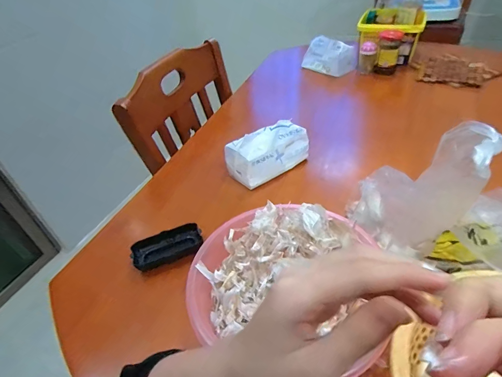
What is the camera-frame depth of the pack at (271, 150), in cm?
65.6
